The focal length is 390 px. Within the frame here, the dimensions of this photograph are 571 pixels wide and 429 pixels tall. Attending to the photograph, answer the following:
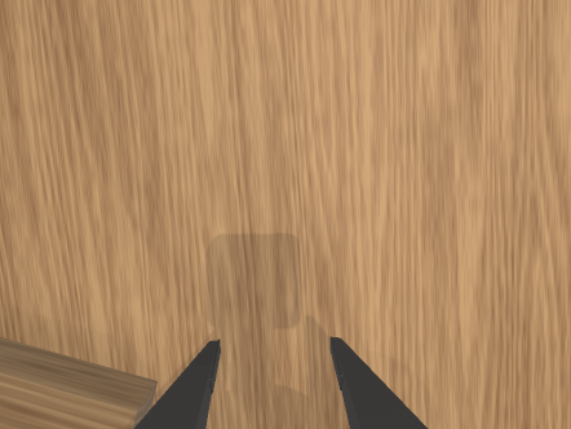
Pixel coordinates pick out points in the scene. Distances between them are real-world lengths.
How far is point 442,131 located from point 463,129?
0.011 meters

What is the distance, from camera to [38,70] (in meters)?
0.233

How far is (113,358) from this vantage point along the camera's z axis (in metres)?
0.250

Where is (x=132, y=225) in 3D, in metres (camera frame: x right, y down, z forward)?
(-0.096, 0.007, 0.241)

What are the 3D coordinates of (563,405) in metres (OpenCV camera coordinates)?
(0.165, 0.114, 0.243)

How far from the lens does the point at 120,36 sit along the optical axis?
9.05 inches

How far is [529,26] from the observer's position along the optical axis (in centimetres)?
22.2

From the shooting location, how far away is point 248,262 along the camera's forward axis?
0.790ft

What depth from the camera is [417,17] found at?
0.224 m

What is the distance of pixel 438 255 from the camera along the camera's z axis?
23.6 cm

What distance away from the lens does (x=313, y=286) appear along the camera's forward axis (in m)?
0.241

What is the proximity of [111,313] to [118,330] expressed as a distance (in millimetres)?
12

